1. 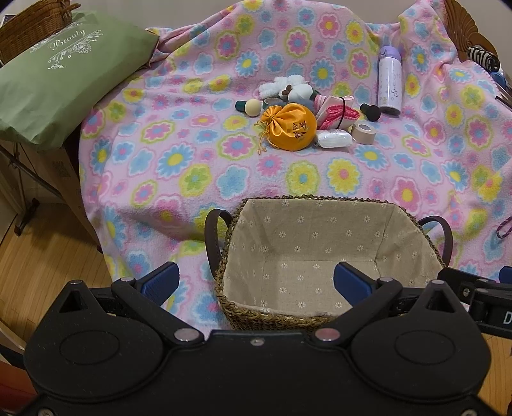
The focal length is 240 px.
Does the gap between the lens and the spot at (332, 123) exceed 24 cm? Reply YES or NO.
YES
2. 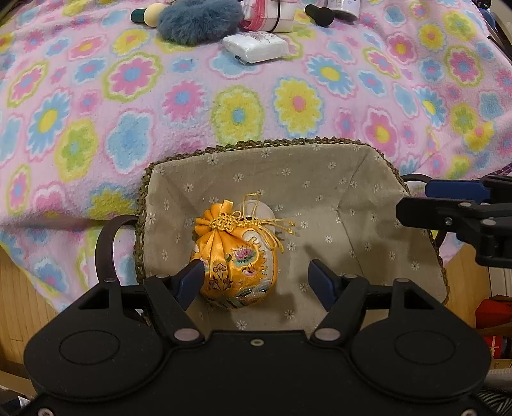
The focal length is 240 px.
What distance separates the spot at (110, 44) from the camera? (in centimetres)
21.0
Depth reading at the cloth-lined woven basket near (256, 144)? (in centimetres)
20.5
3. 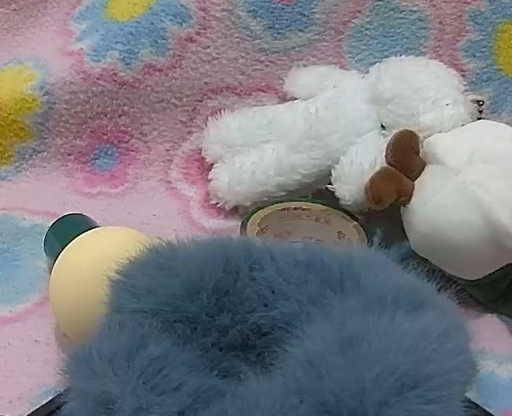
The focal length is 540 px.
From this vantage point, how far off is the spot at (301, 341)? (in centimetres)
11.3
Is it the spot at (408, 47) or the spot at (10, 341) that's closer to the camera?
spot at (10, 341)
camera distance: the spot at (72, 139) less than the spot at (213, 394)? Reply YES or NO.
NO
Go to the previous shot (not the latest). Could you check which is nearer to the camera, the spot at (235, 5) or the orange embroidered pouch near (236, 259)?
orange embroidered pouch near (236, 259)
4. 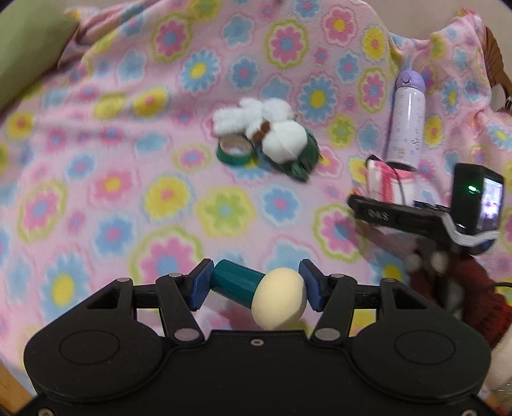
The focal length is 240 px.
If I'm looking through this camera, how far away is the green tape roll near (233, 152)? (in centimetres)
29.7
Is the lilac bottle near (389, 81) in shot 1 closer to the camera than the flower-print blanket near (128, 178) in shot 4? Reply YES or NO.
NO
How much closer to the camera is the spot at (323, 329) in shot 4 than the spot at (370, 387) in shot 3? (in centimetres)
3.9
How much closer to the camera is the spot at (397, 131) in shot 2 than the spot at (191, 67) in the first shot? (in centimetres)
28.2
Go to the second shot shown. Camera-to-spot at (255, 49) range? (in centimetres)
21.0
